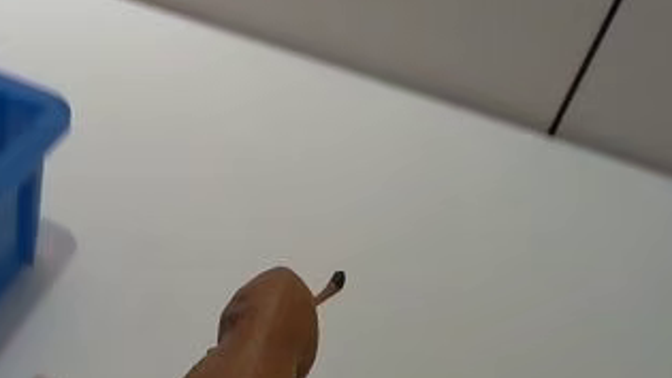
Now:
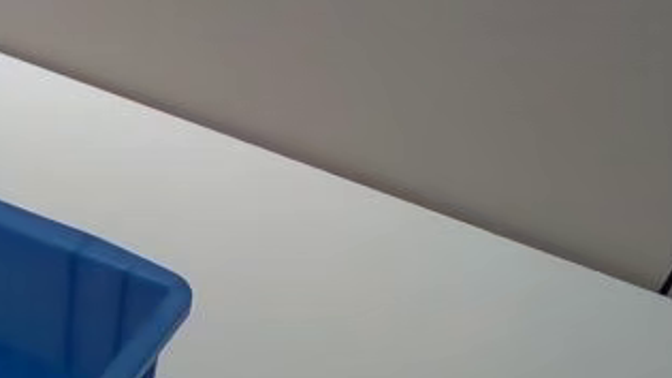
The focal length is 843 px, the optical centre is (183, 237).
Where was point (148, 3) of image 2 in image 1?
out of view
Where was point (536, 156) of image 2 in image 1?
out of view
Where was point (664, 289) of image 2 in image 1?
[552, 129]
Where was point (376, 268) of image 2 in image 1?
[267, 113]
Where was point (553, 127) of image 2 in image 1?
out of view
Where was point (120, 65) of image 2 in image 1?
out of view
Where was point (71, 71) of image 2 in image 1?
out of view
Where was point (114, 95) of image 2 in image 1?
out of view
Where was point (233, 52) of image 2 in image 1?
out of view
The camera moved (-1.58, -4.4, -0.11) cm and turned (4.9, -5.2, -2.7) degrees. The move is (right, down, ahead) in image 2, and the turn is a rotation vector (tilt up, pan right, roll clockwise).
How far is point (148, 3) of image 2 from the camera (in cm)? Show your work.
In image 1: out of view, so can't triangulate
Depth ~ 56.4 cm
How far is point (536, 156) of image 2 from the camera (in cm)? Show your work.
In image 1: out of view, so can't triangulate
Depth ~ 49.3 cm
